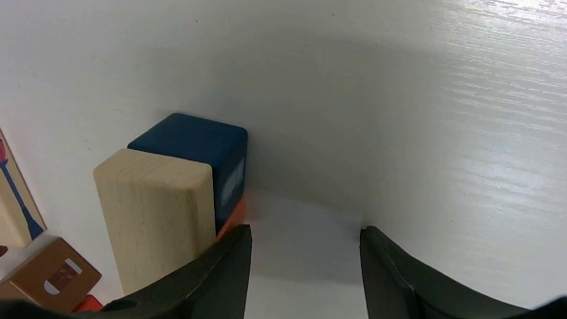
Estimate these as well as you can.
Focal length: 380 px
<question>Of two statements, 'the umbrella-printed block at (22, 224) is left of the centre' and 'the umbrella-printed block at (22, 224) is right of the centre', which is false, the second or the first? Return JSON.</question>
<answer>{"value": "the second"}</answer>
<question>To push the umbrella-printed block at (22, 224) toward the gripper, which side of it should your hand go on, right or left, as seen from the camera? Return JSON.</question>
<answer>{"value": "left"}</answer>
